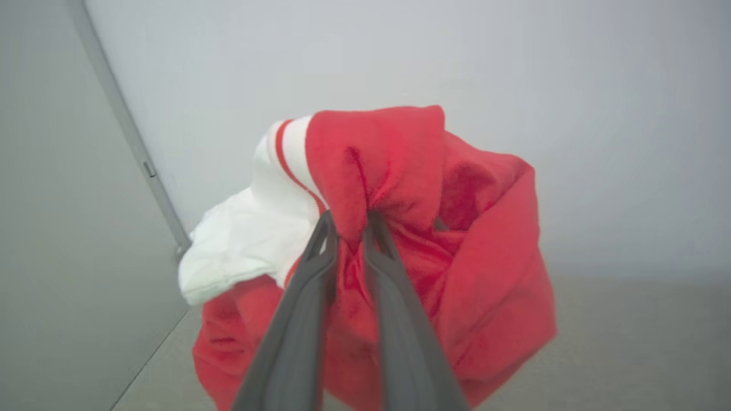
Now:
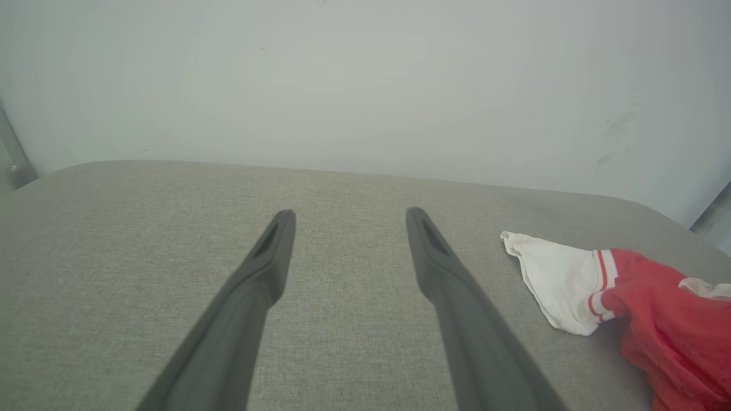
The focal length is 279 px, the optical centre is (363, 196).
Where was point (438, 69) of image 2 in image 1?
[624, 148]
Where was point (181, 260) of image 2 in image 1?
out of view
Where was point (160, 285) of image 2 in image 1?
out of view
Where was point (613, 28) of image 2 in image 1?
out of view
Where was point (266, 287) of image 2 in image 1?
on the gripper
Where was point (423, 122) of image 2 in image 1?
[598, 206]
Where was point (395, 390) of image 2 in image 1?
out of view
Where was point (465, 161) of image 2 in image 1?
[651, 248]
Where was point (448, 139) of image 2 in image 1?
[631, 224]
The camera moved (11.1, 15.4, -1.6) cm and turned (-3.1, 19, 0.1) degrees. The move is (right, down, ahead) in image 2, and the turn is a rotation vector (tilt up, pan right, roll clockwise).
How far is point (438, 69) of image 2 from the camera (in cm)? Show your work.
Match in image 1: (624, 148)
Lens distortion: too large to triangulate
Estimated depth ~ 57.0 cm
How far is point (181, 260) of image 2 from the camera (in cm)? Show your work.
Match in image 1: out of view, so can't triangulate
Estimated depth ~ 25.7 cm
